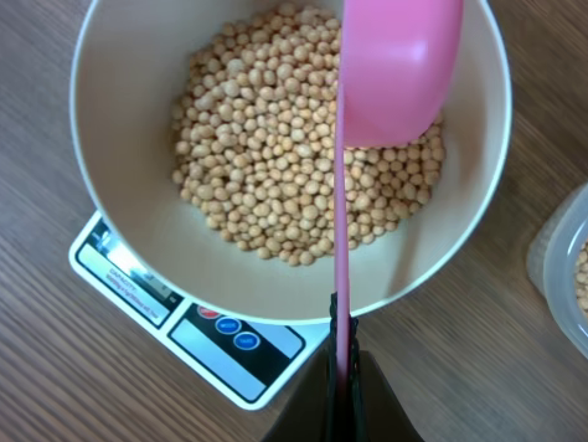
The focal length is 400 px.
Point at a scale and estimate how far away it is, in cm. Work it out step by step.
Position in the image: (245, 354)
Opposite edges: (69, 261), (296, 371)
Size in pixels = sqrt((296 - 69)^2 + (371 - 261)^2) = 252 px
True size: about 15.1 cm
Distance from the camera = focal length * true size / size in pixels = 400 * 15.1 / 252 = 24.0 cm
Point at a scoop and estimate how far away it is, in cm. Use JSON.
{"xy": [400, 45], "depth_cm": 10.0}
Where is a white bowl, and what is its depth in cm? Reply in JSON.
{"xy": [140, 37], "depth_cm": 17.7}
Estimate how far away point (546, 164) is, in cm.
25.6
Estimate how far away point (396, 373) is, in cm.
25.9
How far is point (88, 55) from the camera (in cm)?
15.7
